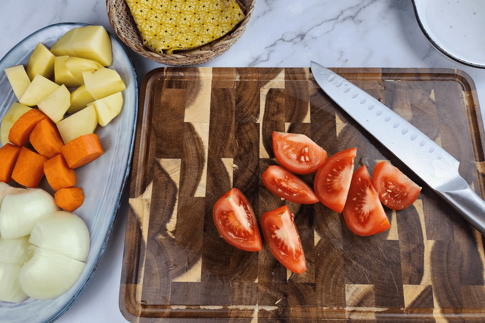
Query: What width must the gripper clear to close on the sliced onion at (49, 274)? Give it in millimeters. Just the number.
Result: 64
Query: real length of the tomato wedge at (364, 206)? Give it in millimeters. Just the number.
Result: 66
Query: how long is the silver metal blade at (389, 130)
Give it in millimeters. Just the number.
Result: 199
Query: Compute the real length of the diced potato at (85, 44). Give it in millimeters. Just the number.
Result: 60
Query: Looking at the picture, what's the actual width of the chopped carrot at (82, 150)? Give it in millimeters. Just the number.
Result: 27
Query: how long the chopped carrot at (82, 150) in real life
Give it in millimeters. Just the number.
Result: 39
